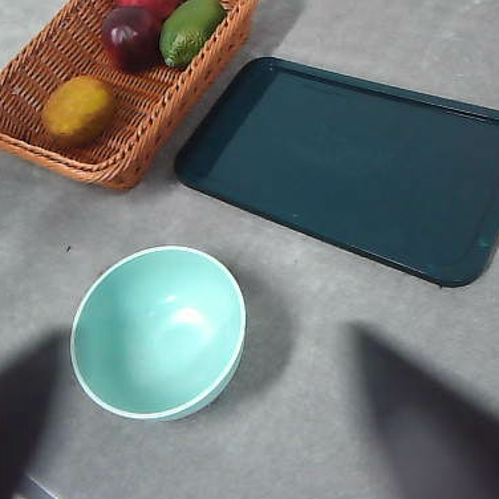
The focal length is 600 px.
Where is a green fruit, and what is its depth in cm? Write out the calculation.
Position in the image: (191, 28)
Edge pixels: (170, 16), (205, 42)
Size in pixels = √((205 − 170)² + (42 − 16)²) = 44 px
True size ≈ 4.3 cm
Depth = focal length × true size / size in pixels = 600 × 4.3 / 44 = 58.6 cm
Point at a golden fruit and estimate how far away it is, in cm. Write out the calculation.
Position in the image: (78, 109)
Edge pixels: (48, 133), (111, 86)
Size in pixels = √((111 − 48)² + (133 − 86)²) = 79 px
True size ≈ 7.2 cm
Depth = focal length × true size / size in pixels = 600 × 7.2 / 79 = 54.7 cm
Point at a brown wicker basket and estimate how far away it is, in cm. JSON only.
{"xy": [63, 60], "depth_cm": 62.1}
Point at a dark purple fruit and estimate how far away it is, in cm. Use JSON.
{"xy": [133, 33], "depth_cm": 56.9}
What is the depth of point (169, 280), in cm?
44.5
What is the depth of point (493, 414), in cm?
36.7
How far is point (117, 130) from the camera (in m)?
0.575
